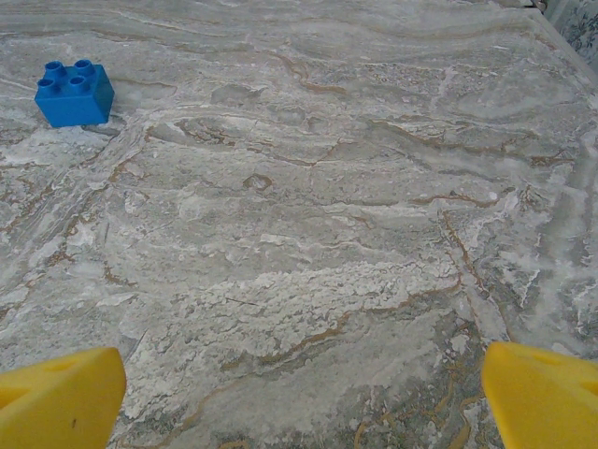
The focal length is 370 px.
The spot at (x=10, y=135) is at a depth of 20.9 centimeters.
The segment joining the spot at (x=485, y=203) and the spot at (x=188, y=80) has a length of 19.9 centimeters.
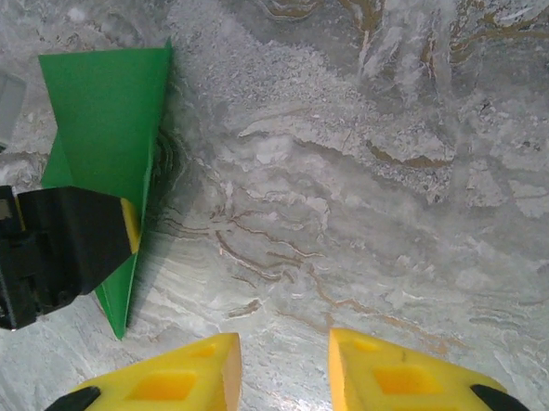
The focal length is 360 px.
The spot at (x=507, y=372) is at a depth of 13.6 centimeters.
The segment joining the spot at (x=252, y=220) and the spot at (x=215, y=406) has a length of 14.9 centimeters.
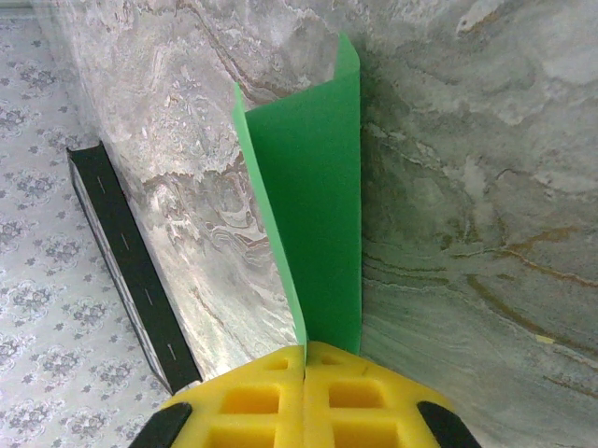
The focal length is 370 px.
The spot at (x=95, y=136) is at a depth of 51.6 centimeters.
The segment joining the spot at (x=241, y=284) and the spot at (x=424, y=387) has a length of 18.6 centimeters.
